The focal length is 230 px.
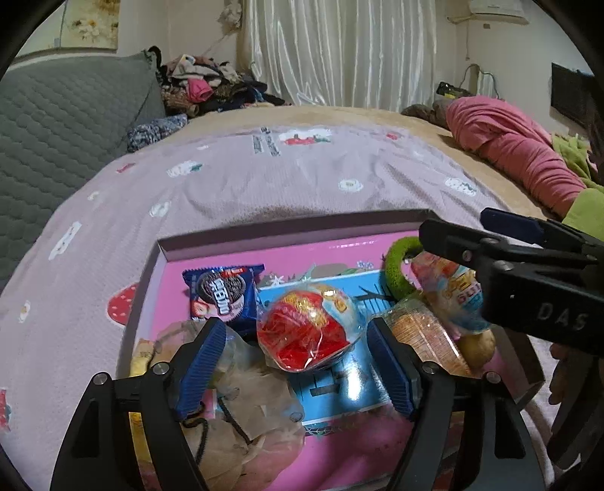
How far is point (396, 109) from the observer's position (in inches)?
83.99

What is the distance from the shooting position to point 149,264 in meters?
0.184

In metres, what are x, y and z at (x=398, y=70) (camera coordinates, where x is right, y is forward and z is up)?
(1.134, 1.801, 2.117)

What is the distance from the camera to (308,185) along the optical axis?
31.5 centimetres

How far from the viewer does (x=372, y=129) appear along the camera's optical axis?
61.8 centimetres

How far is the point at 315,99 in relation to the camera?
1.886 m

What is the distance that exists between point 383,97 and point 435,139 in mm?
1954

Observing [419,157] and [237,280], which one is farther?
[419,157]

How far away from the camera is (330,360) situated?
11.8 centimetres

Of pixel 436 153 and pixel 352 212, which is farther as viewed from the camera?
pixel 436 153

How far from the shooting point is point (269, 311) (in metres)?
0.123

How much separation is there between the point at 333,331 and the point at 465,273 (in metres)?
0.092

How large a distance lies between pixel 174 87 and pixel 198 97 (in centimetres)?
25.2

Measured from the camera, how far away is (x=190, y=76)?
43.13 inches

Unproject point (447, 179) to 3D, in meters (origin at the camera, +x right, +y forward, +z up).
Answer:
(0.287, 0.363, 0.151)

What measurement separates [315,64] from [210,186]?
2211 mm

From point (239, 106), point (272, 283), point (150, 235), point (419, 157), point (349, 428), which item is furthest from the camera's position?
point (239, 106)
